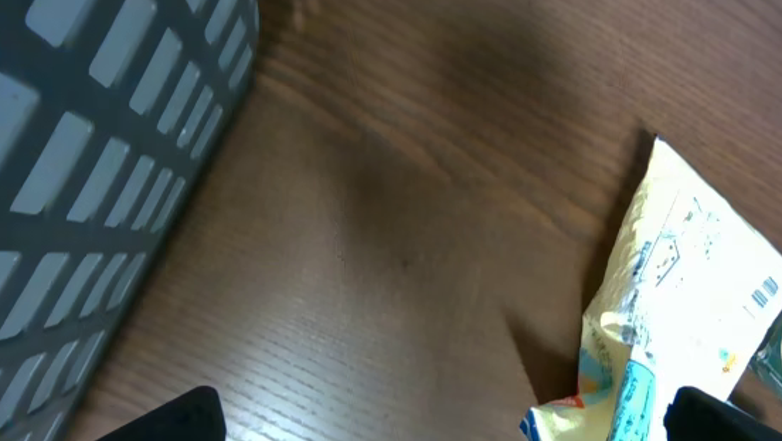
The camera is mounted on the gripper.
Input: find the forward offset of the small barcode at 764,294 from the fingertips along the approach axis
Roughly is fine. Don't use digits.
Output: One hundred fifty-six millimetres.
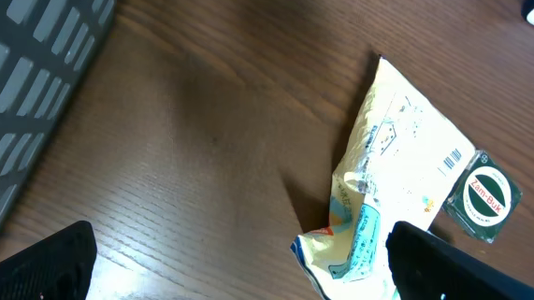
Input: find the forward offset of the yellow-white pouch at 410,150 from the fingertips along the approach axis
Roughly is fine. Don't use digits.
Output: One hundred forty-five millimetres.
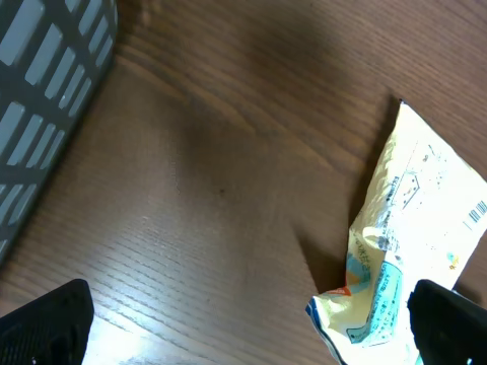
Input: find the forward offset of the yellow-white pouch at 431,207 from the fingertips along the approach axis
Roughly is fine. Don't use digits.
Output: One hundred forty-four millimetres.
